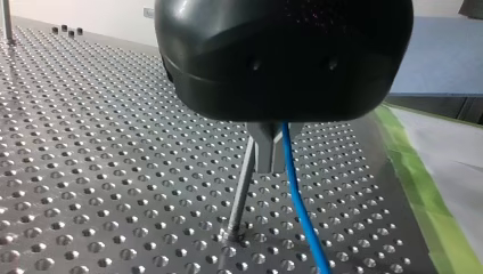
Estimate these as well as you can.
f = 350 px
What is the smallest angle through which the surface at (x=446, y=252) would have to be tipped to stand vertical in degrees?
90
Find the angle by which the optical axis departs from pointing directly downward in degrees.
65
